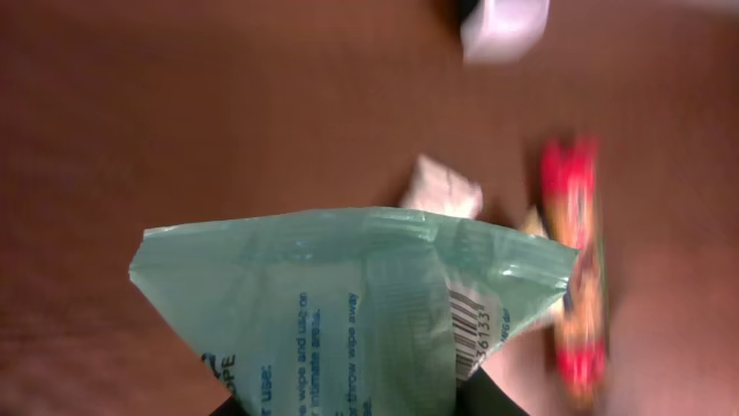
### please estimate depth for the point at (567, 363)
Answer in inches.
19.4 in

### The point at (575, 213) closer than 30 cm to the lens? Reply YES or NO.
NO

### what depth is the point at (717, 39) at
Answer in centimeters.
67.8 cm

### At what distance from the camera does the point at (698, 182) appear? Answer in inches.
24.9 in

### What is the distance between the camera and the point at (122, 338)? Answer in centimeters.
32.8 cm

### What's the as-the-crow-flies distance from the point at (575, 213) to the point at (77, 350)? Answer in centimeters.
54.8 cm

